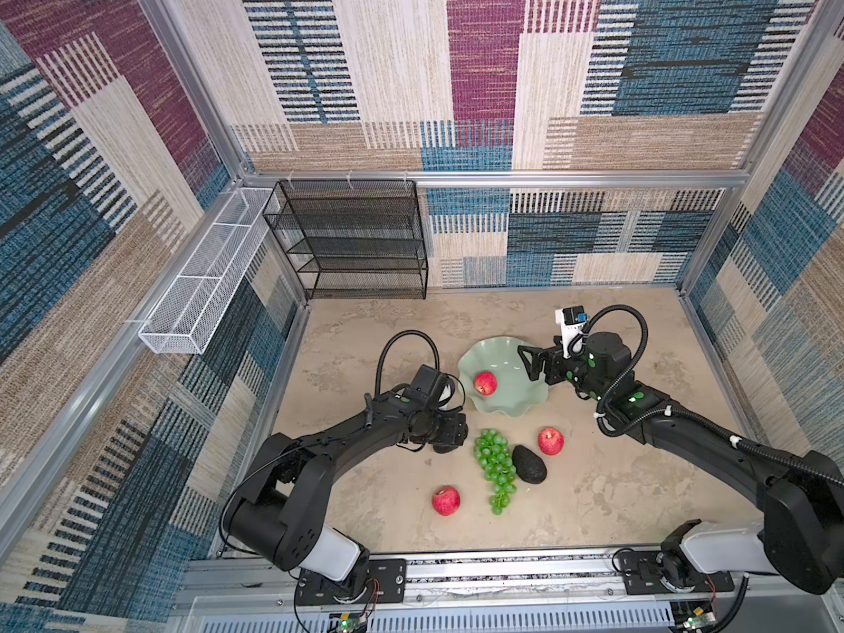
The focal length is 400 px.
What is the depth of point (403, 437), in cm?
65.0
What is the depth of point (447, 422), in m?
0.81
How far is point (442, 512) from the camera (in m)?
0.80
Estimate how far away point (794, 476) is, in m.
0.46
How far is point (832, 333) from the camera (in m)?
0.75
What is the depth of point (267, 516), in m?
0.45
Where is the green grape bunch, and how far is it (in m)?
(492, 453), 0.868 m
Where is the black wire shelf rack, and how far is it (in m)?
(344, 239), 1.125 m
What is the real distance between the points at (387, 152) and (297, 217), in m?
0.30
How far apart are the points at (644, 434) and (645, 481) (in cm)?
33.4
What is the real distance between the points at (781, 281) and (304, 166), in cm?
111.8
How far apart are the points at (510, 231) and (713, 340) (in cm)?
65.6
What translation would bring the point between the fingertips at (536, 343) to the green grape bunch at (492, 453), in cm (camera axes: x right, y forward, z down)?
-9.0, 3.8, 23.9
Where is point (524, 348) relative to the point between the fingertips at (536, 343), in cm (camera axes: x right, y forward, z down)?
-3.2, -5.1, 0.7
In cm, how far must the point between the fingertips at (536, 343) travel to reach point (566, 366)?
11.4
